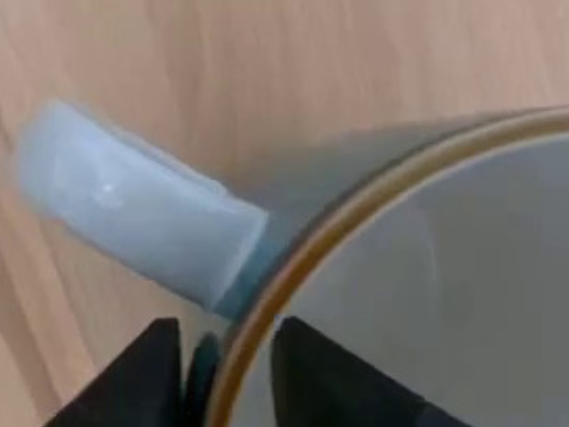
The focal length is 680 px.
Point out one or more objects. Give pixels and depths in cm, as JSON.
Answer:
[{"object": "pale teal mug", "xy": [551, 327], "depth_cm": 13.6}, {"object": "handle", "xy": [130, 212], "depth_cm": 9.1}]

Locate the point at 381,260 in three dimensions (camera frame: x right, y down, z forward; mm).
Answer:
(16, 8, 121)

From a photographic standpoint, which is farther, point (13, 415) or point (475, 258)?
point (13, 415)

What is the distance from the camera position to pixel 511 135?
0.336 ft

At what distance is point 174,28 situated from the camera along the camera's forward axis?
0.601 ft

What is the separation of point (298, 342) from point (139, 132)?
0.11 metres

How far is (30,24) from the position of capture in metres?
0.17

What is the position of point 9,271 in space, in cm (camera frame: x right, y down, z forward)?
(-13.7, 2.9, 32.1)

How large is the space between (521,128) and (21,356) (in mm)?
292

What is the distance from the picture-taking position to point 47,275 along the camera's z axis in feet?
1.07

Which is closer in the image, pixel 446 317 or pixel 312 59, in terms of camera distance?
pixel 446 317

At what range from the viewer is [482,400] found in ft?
0.45

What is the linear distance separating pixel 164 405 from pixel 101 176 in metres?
0.03

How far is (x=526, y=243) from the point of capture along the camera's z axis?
0.13 meters

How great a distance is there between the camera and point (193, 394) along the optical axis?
97 mm

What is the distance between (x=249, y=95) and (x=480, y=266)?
0.09m

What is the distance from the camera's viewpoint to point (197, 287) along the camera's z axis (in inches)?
3.78

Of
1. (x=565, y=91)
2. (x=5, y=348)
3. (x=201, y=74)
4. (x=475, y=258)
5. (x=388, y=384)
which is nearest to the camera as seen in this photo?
(x=388, y=384)
